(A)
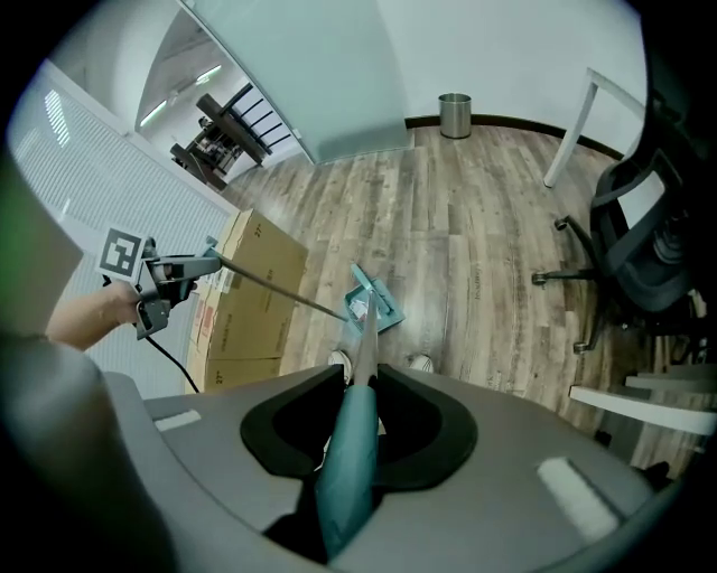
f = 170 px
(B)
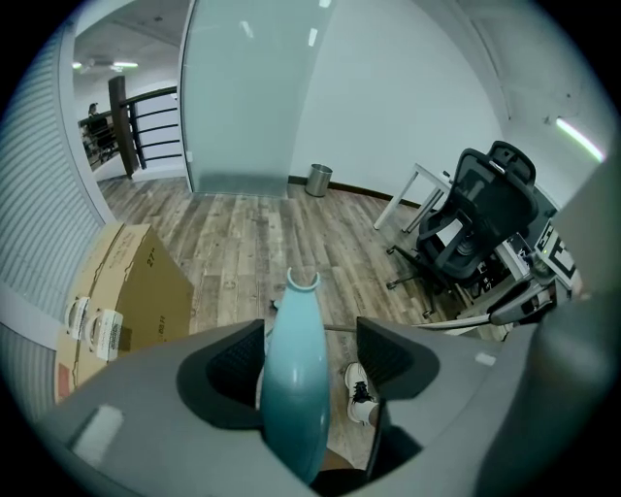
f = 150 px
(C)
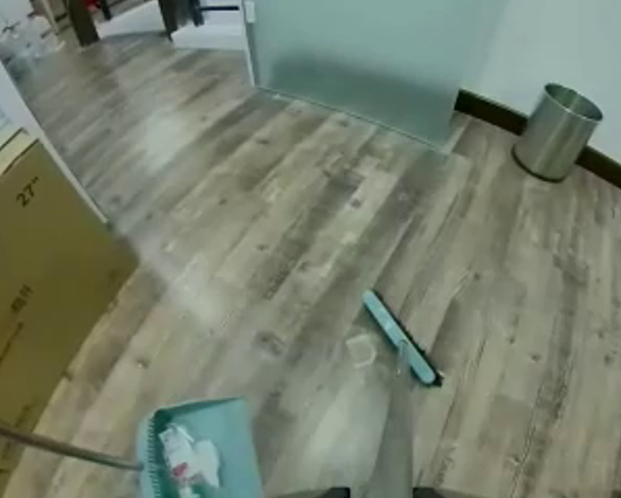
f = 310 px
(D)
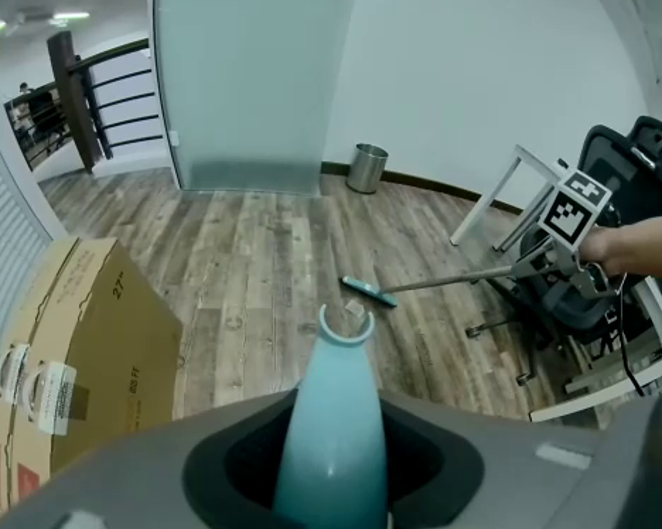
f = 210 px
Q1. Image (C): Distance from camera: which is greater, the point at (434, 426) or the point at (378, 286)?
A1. The point at (378, 286) lies farther out.

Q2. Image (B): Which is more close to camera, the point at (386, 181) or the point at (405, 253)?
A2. The point at (405, 253) is in front.

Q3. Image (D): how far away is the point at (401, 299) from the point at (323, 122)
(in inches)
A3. Approximately 41.1 inches.

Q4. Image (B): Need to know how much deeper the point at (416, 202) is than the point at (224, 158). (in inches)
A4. 48.2 inches behind.

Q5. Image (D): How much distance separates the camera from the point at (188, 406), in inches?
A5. 20.3 inches from the camera.

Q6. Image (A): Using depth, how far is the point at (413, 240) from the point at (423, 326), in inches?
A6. Best guess: 16.9 inches.

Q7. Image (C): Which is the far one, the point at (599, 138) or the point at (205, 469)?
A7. The point at (599, 138) is more distant.

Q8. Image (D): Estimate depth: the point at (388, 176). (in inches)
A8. About 68.0 inches.

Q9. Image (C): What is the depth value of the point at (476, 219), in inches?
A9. It's roughly 35.9 inches from the lens.

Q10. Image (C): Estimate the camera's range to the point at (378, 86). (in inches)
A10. 45.3 inches or so.

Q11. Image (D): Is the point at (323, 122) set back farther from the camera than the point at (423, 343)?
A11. Yes

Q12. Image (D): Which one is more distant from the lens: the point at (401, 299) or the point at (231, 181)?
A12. The point at (231, 181) is further.

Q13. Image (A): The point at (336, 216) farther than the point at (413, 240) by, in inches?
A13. Approximately 9.5 inches.

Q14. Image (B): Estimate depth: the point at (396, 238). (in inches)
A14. 57.9 inches from the camera.

